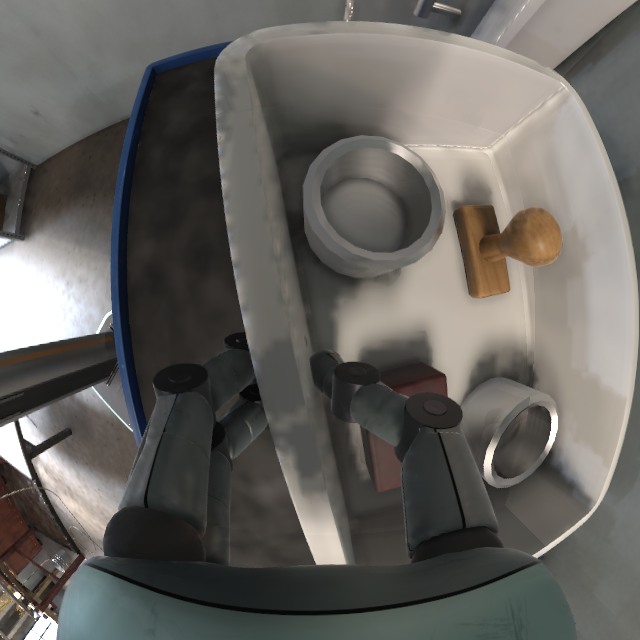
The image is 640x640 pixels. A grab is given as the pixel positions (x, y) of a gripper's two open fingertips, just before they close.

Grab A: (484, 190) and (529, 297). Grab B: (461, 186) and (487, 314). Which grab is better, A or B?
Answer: A

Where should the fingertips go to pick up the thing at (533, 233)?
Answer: [[509, 184], [518, 305]]

